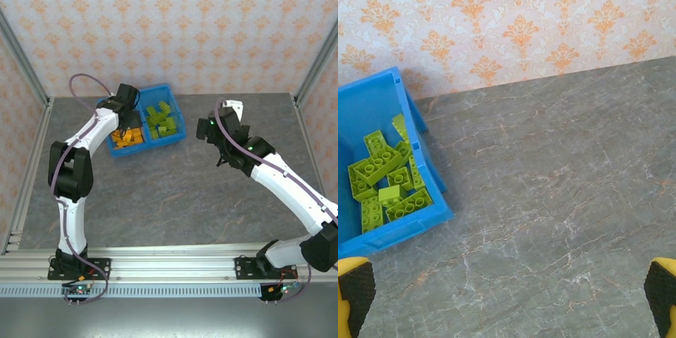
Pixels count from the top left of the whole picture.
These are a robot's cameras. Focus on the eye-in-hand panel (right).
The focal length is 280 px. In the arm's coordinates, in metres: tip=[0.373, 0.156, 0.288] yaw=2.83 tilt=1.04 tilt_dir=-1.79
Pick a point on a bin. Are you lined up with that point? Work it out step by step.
Bin: pixel (386, 232)
Where the gripper would land if lowered vertically: (543, 322)
Offset right in the image ≈ -0.188 m
Offset up in the image ≈ 0.096 m
Image right, in the arm's axes = (cos(yaw), sin(yaw)) = (cos(2.83), sin(2.83)) = (-0.952, 0.307)
Image up, in the arm's axes = (-sin(yaw), cos(yaw)) = (-0.307, -0.952)
Move = offset right · image right + offset up · image up = -0.188 · (-0.952, 0.307) + 0.096 · (-0.307, -0.952) = (0.150, -0.149) m
Target = tip + move = (0.373, 0.156) + (0.150, -0.149) = (0.523, 0.007) m
Length of the move = √(0.150² + (-0.149)²) = 0.211 m
Lined up (within 0.02 m)? 0.211 ≥ 0.02, so no
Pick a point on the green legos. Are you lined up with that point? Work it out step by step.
Green legos: pixel (391, 195)
Where the gripper would land if lowered vertically: (543, 322)
Offset right in the image ≈ -0.206 m
Offset up in the image ≈ 0.157 m
Image right, in the arm's axes = (cos(yaw), sin(yaw)) = (cos(2.83), sin(2.83)) = (-0.952, 0.307)
Image up, in the arm's axes = (-sin(yaw), cos(yaw)) = (-0.307, -0.952)
Move = offset right · image right + offset up · image up = -0.206 · (-0.952, 0.307) + 0.157 · (-0.307, -0.952) = (0.148, -0.213) m
Target = tip + move = (0.373, 0.156) + (0.148, -0.213) = (0.521, -0.057) m
Length of the move = √(0.148² + (-0.213)²) = 0.259 m
Lined up (within 0.02 m)? 0.259 ≥ 0.02, so no
